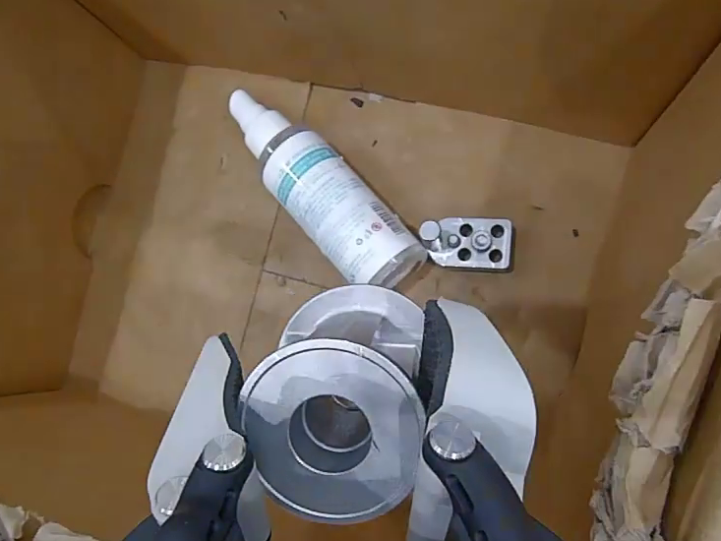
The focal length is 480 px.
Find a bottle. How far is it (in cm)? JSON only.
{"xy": [325, 205], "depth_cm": 23.2}
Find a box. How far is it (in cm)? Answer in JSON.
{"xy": [464, 18], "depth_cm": 17.5}
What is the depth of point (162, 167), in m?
0.286
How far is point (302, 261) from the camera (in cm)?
27.4
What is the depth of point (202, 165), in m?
0.284
